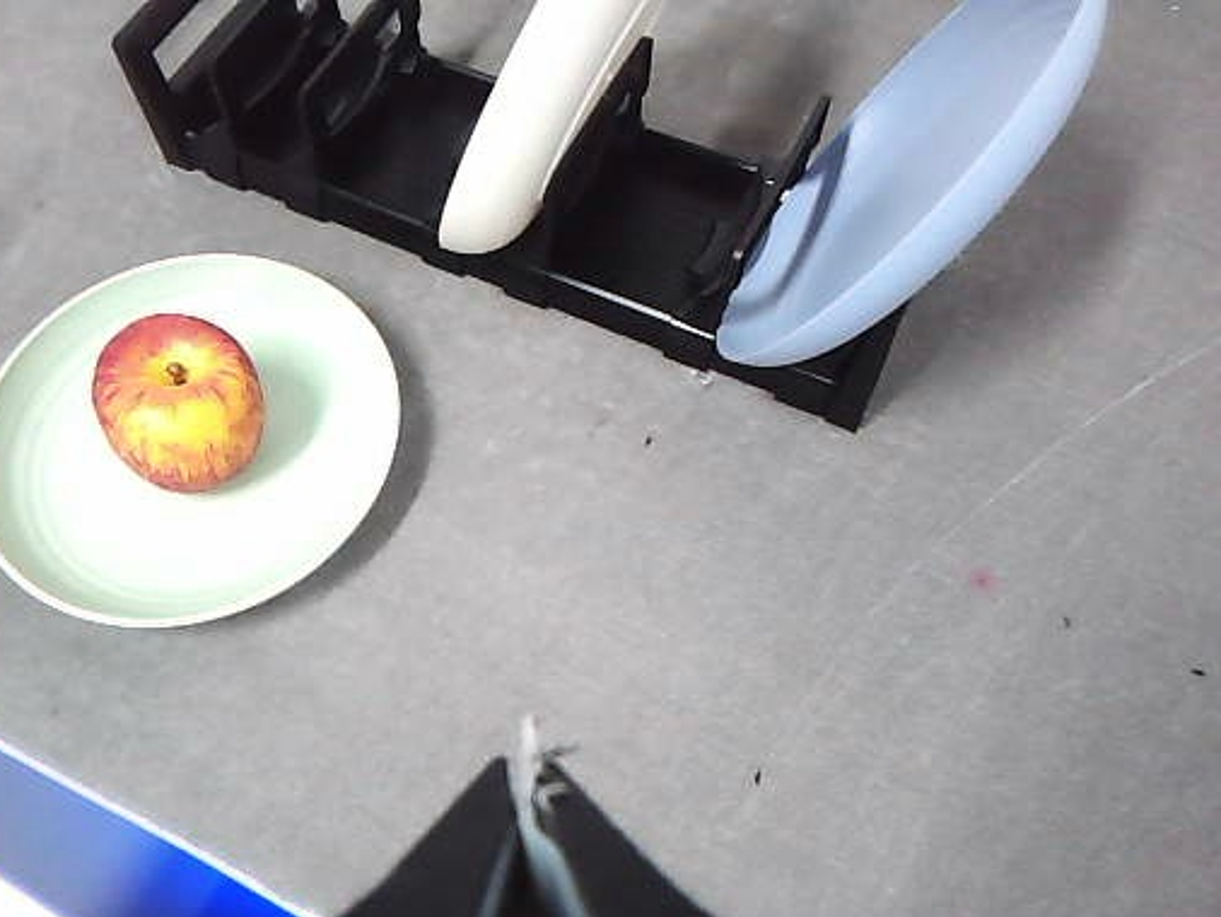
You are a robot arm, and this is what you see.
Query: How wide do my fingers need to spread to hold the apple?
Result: 0.076 m
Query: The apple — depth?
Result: 0.455 m
